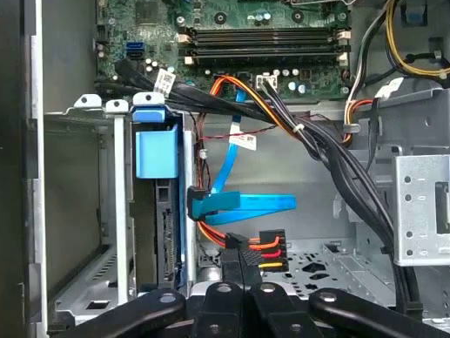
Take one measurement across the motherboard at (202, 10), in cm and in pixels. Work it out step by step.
True span ~ 24.5 cm
Endpoints: (97, 10), (348, 10)
Span in the image = 348 - 97 = 251 px
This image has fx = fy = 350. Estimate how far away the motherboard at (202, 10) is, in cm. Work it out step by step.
Distance from the camera = focal length * true span / span in the image = 350 * 24.5 / 251 = 34.2 cm
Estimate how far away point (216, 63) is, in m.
0.32
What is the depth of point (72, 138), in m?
0.28
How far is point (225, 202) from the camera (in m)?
0.16
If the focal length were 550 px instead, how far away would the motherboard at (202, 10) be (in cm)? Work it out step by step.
Distance from the camera = focal length * true span / span in the image = 550 * 24.5 / 251 = 53.7 cm
